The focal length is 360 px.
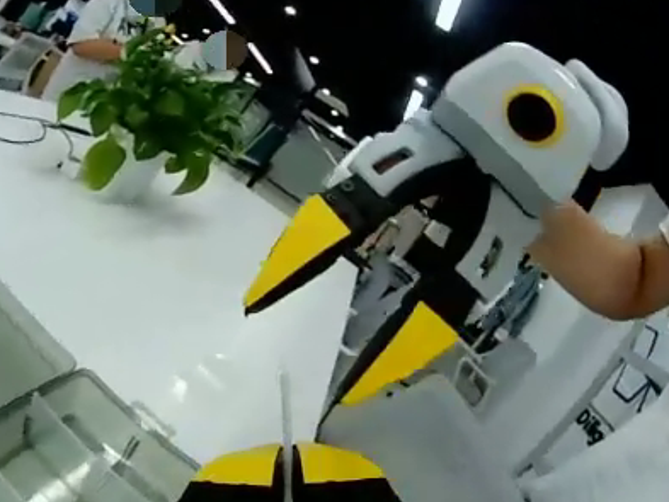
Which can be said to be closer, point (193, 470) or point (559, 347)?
point (193, 470)

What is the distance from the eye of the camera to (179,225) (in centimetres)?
68.0

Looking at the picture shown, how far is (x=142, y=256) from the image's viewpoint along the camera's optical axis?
1.531ft

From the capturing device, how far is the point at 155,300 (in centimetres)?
39.9

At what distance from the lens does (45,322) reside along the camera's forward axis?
0.235 m

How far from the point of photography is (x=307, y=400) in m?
0.431

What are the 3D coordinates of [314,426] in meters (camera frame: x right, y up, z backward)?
(-0.020, -0.207, -0.389)

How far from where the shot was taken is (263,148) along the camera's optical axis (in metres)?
2.001

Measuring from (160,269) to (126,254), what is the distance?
56 millimetres

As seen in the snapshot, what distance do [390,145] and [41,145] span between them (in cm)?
75.2

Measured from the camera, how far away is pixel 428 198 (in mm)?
171

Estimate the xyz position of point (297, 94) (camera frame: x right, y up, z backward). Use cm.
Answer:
(-19.3, 91.6, -194.5)

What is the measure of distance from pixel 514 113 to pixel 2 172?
61.5 centimetres

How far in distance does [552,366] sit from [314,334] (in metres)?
1.990

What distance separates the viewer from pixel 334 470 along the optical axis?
3.24 inches

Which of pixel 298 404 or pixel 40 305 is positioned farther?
pixel 298 404

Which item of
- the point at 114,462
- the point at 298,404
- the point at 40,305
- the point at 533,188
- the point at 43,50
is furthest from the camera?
the point at 43,50

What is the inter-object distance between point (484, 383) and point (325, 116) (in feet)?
15.005

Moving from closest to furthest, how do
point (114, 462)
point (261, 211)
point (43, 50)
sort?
point (114, 462) < point (261, 211) < point (43, 50)

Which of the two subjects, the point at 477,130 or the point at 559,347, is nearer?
the point at 477,130

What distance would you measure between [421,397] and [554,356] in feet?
7.076

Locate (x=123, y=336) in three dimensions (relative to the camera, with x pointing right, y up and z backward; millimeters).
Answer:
(-207, -82, -303)

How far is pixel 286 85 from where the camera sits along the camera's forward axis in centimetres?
187.4
